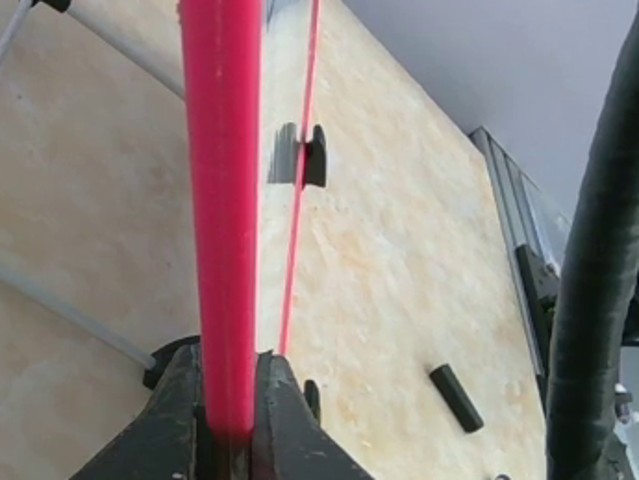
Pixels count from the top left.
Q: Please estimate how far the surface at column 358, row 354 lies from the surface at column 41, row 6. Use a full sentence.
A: A string stretched from the surface at column 358, row 354 to the surface at column 41, row 6 would measure 9.2 inches.
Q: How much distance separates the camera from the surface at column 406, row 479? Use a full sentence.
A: From where the picture was taken, the surface at column 406, row 479 is about 15.3 inches away.
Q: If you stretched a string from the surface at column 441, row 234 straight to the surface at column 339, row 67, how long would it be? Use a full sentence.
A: Measured point to point, the surface at column 441, row 234 and the surface at column 339, row 67 are 6.4 inches apart.
